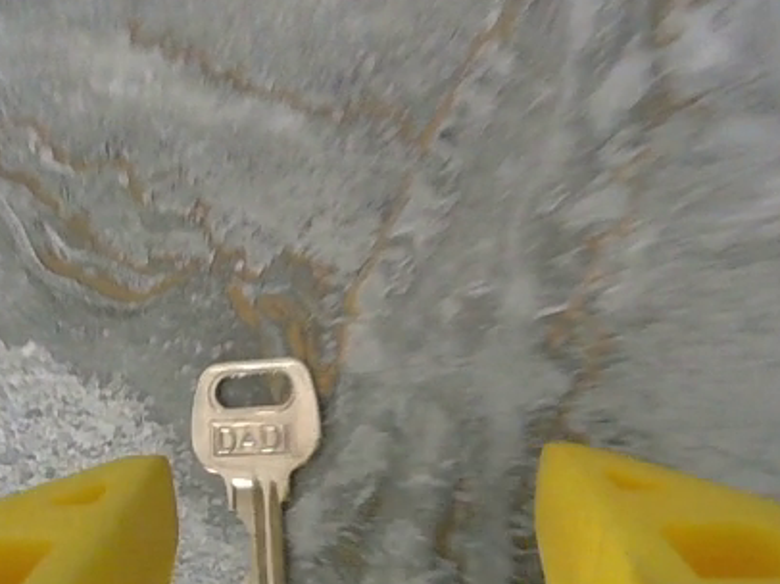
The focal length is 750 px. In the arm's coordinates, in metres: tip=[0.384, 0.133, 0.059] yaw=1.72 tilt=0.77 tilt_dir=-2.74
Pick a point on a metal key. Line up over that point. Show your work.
Metal key: at (252, 446)
Where the gripper would land: (409, 471)
Offset right in the image ≈ -0.029 m
Offset up in the image ≈ 0.004 m
Image right, in the arm's axes = (cos(yaw), sin(yaw)) = (cos(1.72), sin(1.72)) = (-0.149, 0.989)
Image up, in the arm's axes = (-sin(yaw), cos(yaw)) = (-0.989, -0.149)
Move = offset right * image right + offset up * image up = -0.029 * (-0.149, 0.989) + 0.004 * (-0.989, -0.149) = (0.000, -0.029) m
Target = tip + move = (0.384, 0.133) + (0.000, -0.029) = (0.384, 0.104) m
Distance to move = sqrt(0.000^2 + (-0.029)^2) = 0.029 m
Lined up before moving (within 0.02 m)? 0.029 >= 0.02, so no
